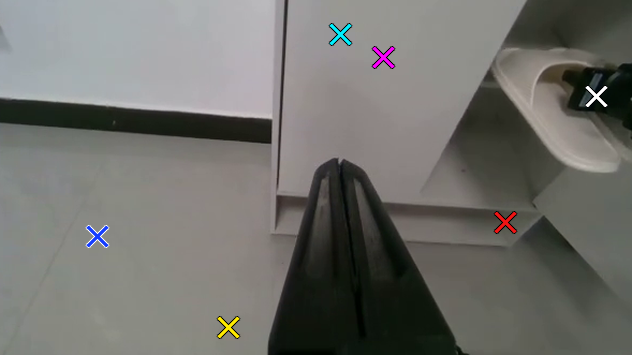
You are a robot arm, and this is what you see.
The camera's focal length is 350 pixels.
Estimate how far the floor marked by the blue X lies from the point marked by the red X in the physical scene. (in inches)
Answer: They're about 27.9 in apart.
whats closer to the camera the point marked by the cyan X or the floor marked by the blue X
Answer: The nearer one is the point marked by the cyan X.
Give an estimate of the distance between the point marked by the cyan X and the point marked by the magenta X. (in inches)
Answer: I get 2.0 in.
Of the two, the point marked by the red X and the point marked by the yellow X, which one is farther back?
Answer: The point marked by the red X is more distant.
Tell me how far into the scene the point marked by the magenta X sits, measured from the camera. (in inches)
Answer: Roughly 13.7 in.
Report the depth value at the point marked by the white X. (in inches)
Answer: Its depth is about 12.7 in.
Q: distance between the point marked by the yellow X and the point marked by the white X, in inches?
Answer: ~20.2 in
